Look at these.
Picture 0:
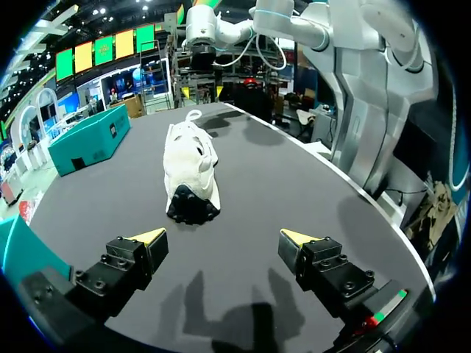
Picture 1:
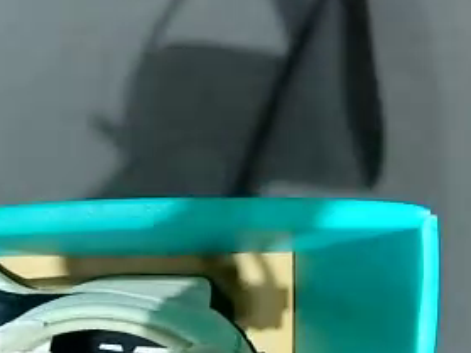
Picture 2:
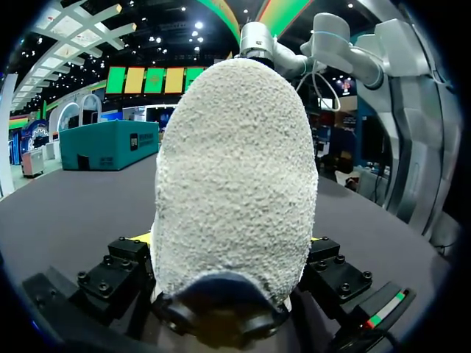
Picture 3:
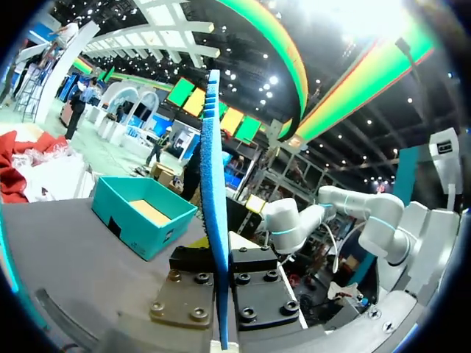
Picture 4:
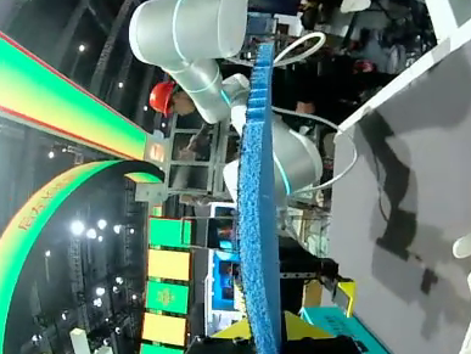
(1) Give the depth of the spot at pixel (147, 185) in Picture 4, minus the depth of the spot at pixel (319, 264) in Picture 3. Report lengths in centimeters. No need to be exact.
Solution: 485 cm
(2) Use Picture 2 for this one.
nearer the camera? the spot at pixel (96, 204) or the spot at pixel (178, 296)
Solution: the spot at pixel (178, 296)
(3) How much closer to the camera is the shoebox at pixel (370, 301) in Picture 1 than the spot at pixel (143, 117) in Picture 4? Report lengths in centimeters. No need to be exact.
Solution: 641 cm
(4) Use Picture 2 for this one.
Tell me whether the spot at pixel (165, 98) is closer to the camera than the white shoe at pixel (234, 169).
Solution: no
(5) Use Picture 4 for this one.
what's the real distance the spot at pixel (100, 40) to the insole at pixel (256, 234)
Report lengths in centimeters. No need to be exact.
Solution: about 660 cm
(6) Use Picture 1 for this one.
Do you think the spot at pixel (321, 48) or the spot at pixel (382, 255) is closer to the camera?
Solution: the spot at pixel (382, 255)
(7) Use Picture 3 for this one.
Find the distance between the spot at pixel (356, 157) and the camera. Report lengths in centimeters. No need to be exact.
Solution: about 531 cm
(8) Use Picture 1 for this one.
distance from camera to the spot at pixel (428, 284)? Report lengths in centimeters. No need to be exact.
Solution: about 10 cm
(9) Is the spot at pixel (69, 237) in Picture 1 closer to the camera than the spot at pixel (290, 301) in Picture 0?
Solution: yes
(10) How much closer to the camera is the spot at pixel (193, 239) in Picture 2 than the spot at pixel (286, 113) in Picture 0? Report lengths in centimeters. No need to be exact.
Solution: 365 cm
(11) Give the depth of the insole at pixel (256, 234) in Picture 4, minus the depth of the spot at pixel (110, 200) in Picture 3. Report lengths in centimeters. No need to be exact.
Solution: -32 cm
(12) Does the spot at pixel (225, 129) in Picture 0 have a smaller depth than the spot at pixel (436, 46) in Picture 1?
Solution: no
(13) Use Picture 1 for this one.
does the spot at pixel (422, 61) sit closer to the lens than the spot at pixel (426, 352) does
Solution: no
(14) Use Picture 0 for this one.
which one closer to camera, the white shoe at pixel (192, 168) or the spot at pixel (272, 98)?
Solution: the white shoe at pixel (192, 168)
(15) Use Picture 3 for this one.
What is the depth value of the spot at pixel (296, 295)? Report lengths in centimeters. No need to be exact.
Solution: about 165 cm
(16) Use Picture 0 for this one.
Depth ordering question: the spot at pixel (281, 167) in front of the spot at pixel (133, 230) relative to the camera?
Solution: no
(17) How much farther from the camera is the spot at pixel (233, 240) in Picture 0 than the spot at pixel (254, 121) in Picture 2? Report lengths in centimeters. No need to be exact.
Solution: 16 cm
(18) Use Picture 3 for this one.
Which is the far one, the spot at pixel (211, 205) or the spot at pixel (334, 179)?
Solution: the spot at pixel (334, 179)
